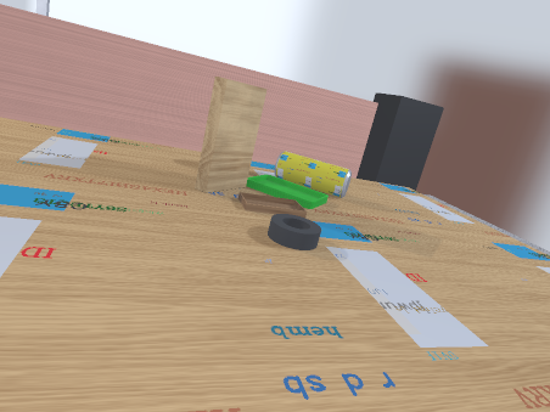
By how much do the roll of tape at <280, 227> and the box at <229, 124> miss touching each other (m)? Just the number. 0.125
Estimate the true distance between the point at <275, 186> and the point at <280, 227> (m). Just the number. 0.238
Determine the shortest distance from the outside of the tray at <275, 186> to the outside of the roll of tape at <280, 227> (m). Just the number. 0.110
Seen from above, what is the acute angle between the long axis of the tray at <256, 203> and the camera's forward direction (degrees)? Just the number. 69
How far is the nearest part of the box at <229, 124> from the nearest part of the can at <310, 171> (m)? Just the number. 0.105
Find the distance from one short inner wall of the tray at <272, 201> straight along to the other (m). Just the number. 0.082
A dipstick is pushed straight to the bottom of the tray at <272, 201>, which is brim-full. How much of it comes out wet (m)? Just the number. 0.008
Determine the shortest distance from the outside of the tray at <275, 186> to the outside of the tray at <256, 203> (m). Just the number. 0.010
